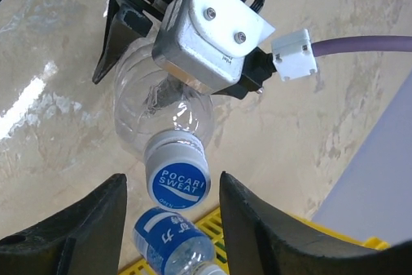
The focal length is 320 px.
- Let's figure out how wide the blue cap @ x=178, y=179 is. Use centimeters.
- 2.8 centimeters
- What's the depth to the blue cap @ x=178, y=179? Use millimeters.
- 144 millimeters
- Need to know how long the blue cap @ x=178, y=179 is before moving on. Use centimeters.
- 4.0 centimeters
